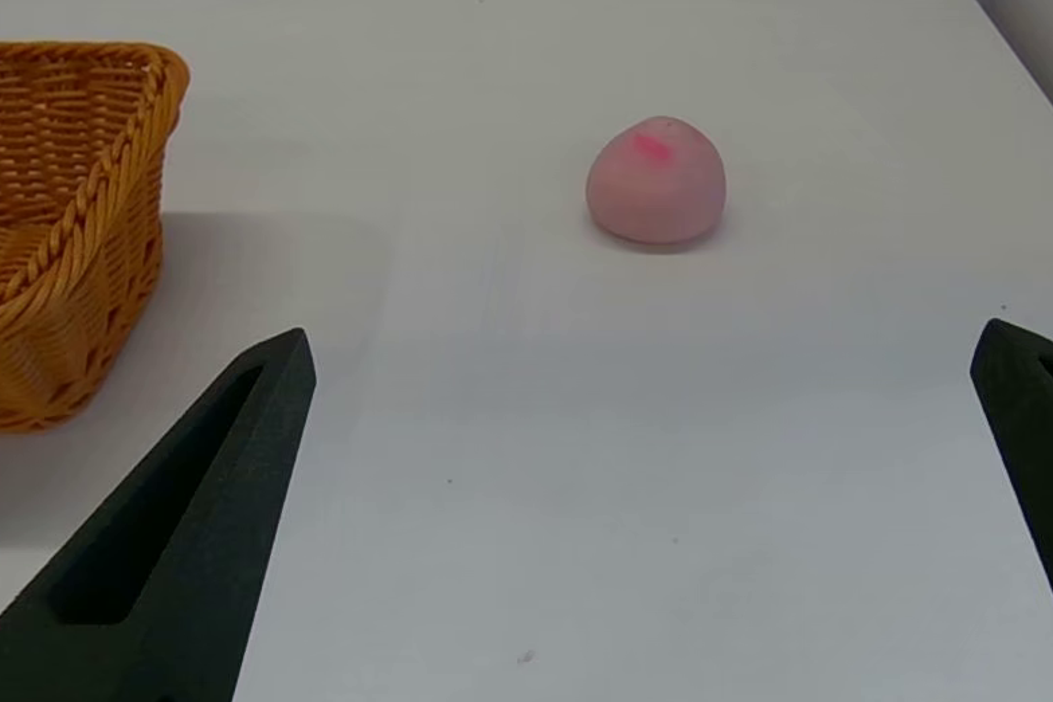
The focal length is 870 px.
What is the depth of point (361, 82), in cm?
50.4
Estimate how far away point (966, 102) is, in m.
0.485
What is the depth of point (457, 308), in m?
0.368
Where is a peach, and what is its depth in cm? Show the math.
Location: (654, 180)
Edges: (586, 182), (727, 182)
Size in the image = 727 − 586 = 141 px
Real size ≈ 6.3 cm
Depth = focal length × real size / size in the image = 870 × 6.3 / 141 = 38.9 cm
